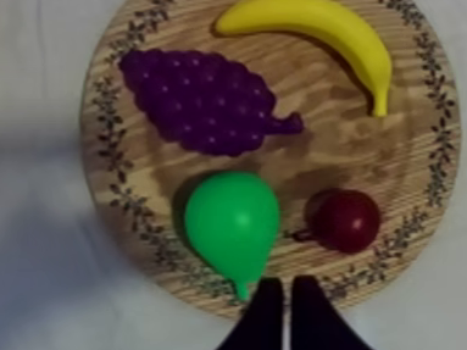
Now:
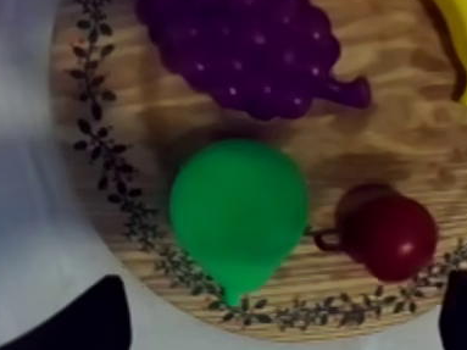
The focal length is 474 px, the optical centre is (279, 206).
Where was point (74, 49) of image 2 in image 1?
[99, 136]
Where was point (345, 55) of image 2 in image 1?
[281, 102]
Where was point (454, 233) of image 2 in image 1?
[397, 213]
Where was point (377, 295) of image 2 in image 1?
[351, 272]
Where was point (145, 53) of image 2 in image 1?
[148, 131]
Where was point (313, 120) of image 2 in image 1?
[271, 154]
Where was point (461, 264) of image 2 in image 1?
[411, 235]
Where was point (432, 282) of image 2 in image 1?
[391, 254]
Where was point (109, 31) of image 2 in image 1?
[120, 120]
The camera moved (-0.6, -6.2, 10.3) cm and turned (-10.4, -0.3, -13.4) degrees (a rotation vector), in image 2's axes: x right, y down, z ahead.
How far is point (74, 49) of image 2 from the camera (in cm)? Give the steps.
Match in image 1: (99, 136)
Lens distortion: too large to triangulate
Estimated depth ≈ 22.5 cm
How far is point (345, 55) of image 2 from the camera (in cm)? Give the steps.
Match in image 1: (281, 102)
Lens distortion: too large to triangulate
Estimated depth ≈ 26.2 cm
